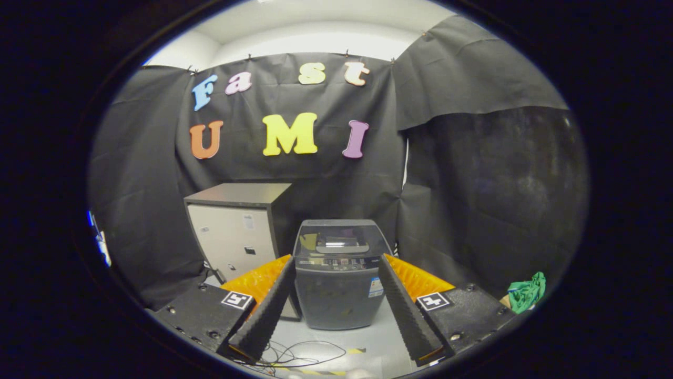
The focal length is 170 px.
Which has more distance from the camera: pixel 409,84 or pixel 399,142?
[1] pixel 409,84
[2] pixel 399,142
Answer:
2
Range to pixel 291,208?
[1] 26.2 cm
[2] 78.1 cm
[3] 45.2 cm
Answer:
2
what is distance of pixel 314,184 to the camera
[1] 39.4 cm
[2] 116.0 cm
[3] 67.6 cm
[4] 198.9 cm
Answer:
2
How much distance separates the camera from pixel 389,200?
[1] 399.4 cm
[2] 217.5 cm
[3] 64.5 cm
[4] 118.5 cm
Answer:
4
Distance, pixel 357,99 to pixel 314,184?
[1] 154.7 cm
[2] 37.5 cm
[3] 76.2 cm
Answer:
3
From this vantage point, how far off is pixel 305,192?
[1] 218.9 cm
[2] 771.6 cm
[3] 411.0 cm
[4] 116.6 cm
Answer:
4
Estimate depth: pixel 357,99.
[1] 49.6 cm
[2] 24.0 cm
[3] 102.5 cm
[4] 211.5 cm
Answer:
3
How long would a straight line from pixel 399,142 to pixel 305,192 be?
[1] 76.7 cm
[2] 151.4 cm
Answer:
1
